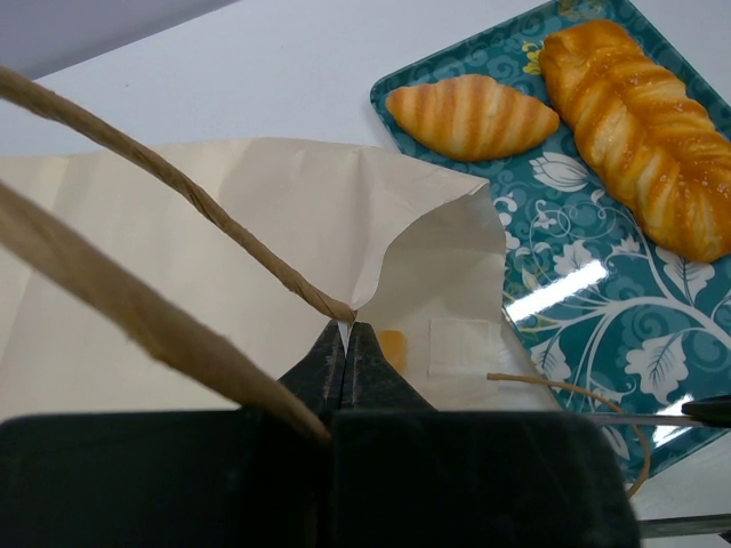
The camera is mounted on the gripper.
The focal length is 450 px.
Can you see a teal floral tray? (Y/N)
Y
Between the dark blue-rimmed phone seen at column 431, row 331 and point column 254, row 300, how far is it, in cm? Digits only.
Dark blue-rimmed phone not found
depth from camera for the croissant
(in cm) Digits only.
35.0
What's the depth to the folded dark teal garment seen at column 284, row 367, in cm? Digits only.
Not in this picture
Locate the paper bag and estimate the distance from the camera (cm).
column 206, row 251, 34.8 centimetres
